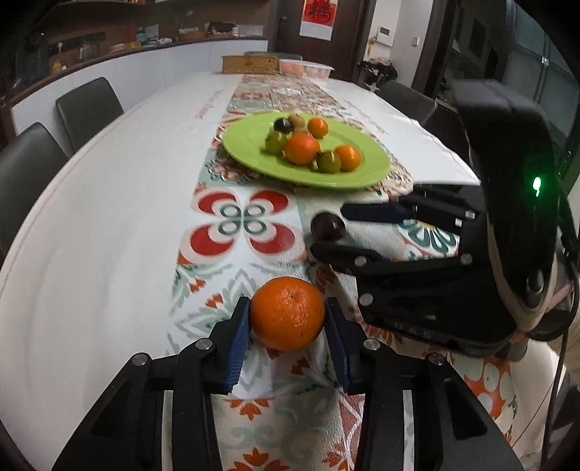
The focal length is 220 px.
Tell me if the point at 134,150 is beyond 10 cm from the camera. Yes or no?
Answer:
yes
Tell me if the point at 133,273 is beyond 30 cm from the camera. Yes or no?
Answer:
no
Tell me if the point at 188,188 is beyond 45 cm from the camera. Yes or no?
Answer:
no
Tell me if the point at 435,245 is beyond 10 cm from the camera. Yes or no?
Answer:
yes
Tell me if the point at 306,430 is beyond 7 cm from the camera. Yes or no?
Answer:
yes
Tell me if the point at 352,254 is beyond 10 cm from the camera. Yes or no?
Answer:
yes
